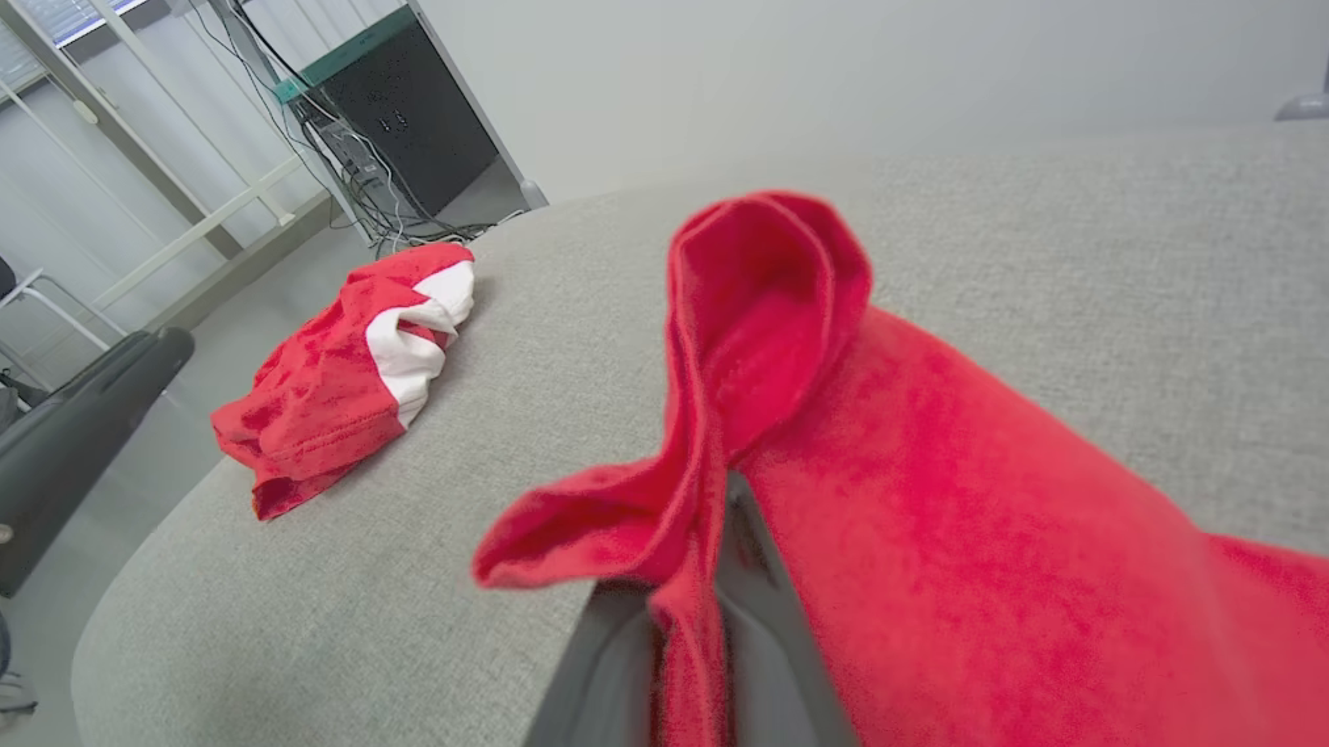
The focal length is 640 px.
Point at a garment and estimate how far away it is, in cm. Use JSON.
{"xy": [339, 395], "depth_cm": 31.6}
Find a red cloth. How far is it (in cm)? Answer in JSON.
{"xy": [1203, 726], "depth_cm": 10.3}
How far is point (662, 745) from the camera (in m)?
0.069
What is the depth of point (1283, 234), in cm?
19.5
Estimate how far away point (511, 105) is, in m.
0.923
